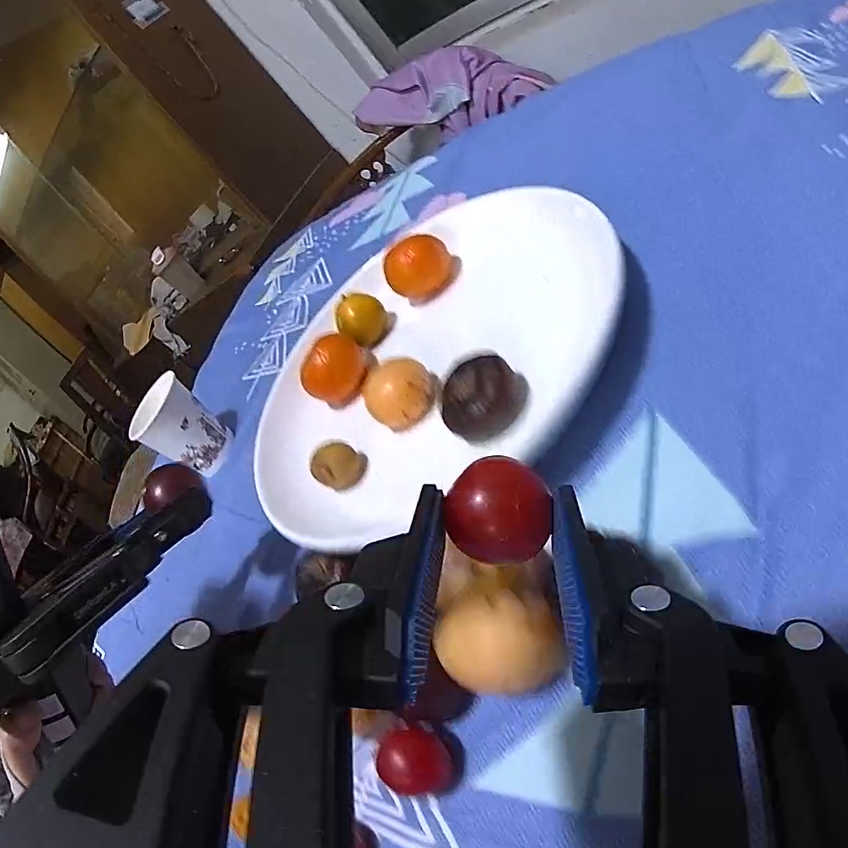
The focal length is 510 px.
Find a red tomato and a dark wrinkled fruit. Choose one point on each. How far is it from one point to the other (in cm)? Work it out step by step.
Red tomato: pixel (498, 504), depth ≈ 12.0 cm
Dark wrinkled fruit: pixel (484, 394), depth ≈ 23.3 cm
Offset in the image plane ≈ 2.2 cm
Depth offset = 23.3 − 12.0 = 11.3 cm
Total distance = √(offset in the image plane² + depth offset²) = √(2.2² + 11.3²) = 11.5 cm
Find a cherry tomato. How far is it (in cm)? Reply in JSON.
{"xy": [414, 764], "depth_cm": 14.4}
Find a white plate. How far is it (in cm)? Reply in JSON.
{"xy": [535, 293], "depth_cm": 29.9}
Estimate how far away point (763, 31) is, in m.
0.35
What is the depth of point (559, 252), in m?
0.30
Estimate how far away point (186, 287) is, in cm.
125.5
